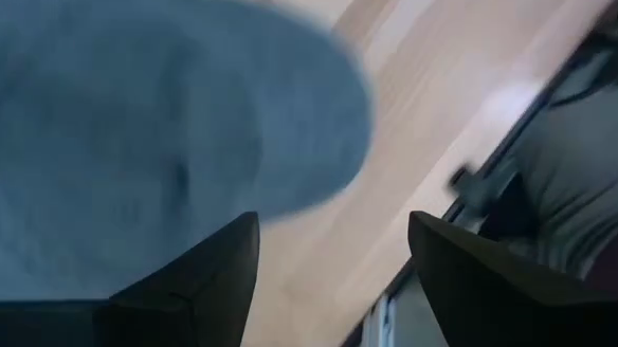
[INFO] the grey cloth at [164, 107] sideways correction: left: 9 centimetres
[INFO] forward distance from fingertips along the approach axis to the grey cloth at [164, 107]: 10 centimetres
